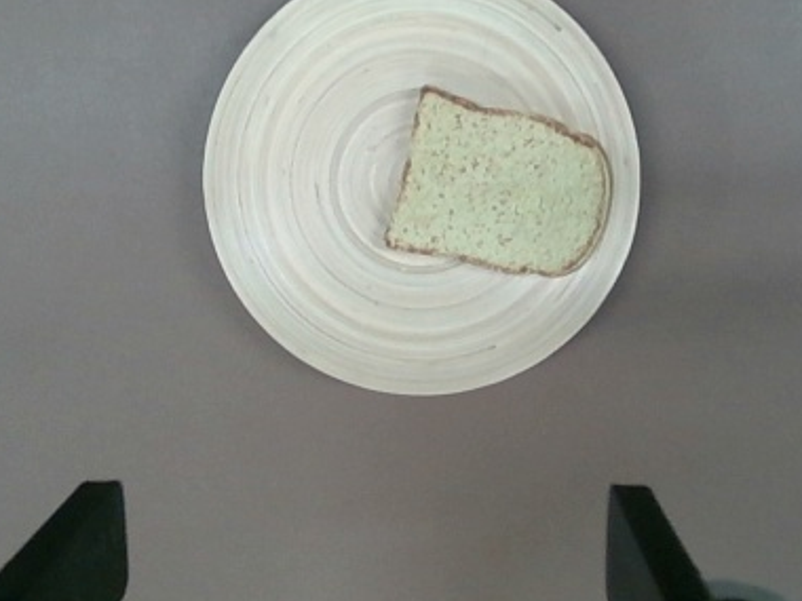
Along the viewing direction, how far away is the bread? It's about 57.1 centimetres away.
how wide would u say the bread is Around 14.2 centimetres, I'd say.
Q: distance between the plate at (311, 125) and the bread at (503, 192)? roughly 14.5 centimetres
